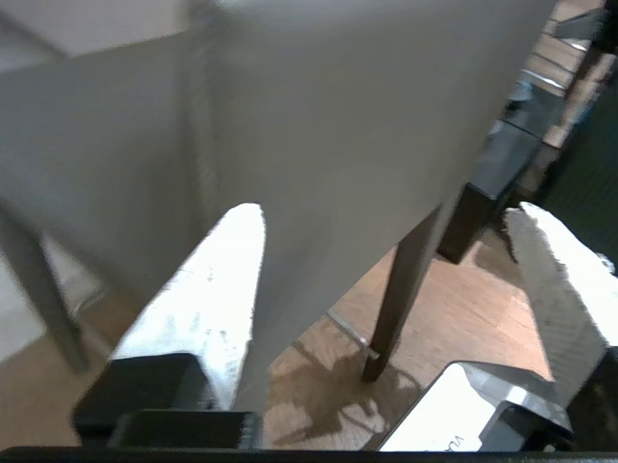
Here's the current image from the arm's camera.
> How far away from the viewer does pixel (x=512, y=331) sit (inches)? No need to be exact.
Somewhere near 39 in.
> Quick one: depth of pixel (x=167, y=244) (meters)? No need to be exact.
0.32 m from the camera.
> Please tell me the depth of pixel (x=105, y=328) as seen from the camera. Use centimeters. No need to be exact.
Approximately 90 cm.
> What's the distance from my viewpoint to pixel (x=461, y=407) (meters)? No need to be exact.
It's roughly 0.60 m from the lens.
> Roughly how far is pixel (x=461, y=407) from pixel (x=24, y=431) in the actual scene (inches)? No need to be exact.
About 29 in.
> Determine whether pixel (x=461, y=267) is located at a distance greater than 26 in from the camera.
yep
